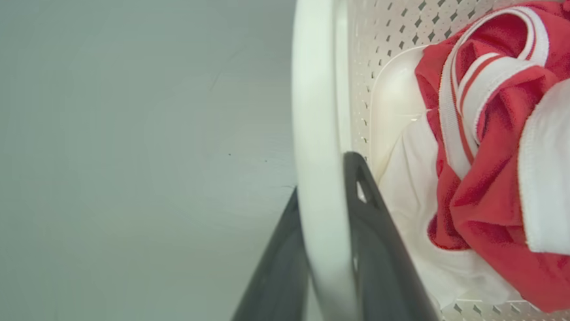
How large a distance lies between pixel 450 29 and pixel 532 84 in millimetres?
71

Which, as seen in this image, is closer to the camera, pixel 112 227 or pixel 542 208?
pixel 542 208

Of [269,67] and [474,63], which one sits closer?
[474,63]

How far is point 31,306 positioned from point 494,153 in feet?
1.073

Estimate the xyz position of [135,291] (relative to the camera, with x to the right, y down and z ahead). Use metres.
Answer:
(-0.108, 0.096, 0.249)

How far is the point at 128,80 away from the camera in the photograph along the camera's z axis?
0.268 metres

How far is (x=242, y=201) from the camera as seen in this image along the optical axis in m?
0.245

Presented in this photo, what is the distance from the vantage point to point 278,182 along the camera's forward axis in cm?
24.2

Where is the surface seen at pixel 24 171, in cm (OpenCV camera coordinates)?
(-20.0, 0.8, 26.9)

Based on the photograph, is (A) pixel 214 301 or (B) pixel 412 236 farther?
(A) pixel 214 301

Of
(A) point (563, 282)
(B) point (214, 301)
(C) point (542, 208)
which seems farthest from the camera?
(B) point (214, 301)

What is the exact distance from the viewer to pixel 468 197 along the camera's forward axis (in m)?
0.142

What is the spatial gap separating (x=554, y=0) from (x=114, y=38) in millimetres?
317

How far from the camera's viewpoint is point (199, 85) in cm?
26.0

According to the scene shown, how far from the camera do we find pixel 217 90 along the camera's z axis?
258 millimetres

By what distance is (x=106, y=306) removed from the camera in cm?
25.0

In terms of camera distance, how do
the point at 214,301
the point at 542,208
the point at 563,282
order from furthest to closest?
the point at 214,301, the point at 563,282, the point at 542,208

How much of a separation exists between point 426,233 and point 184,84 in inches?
8.20

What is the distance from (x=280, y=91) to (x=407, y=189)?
4.93 inches

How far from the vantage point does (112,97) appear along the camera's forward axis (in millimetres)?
268

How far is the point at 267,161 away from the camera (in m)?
0.245

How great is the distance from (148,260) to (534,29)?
11.39 inches

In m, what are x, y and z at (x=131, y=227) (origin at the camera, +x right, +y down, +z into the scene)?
(-0.113, 0.050, 0.254)
